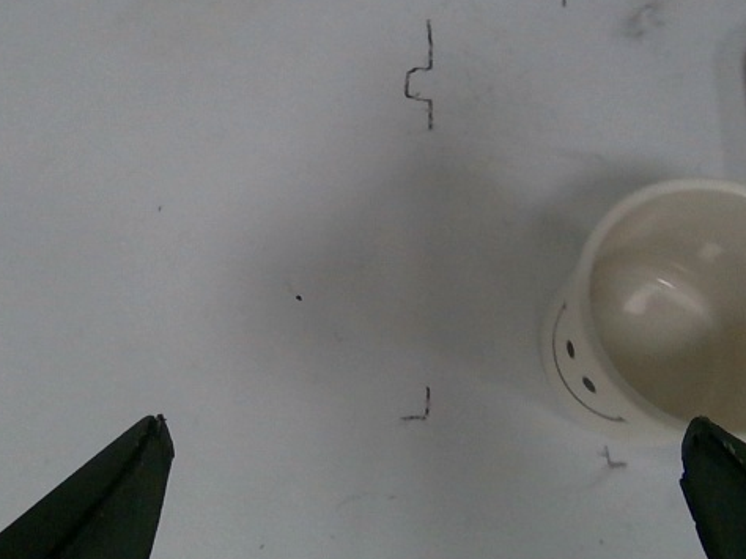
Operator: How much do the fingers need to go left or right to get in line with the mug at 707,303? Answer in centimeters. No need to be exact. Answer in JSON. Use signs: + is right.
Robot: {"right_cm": 16}
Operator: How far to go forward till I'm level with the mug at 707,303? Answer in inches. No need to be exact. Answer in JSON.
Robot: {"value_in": 7}
